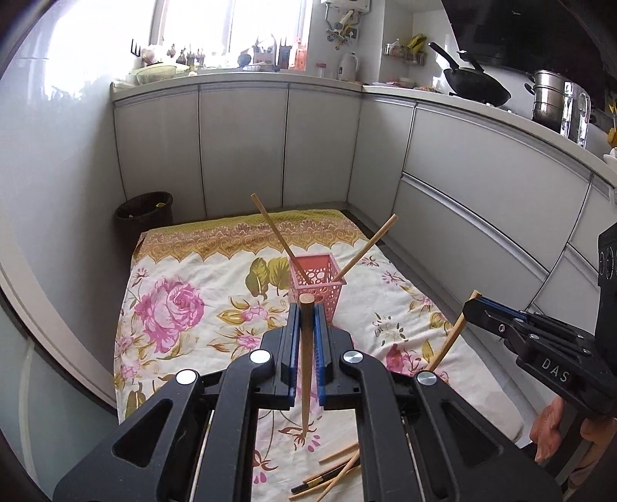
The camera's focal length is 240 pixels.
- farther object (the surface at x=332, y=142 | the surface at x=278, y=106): the surface at x=332, y=142
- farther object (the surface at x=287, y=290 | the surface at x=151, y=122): the surface at x=151, y=122
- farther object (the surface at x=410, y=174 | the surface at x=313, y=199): the surface at x=313, y=199
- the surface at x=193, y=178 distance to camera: 38 inches
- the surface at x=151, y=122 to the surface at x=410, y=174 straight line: 45 inches
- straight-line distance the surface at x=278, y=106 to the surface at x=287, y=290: 35 inches
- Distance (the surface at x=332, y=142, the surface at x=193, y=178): 28 inches
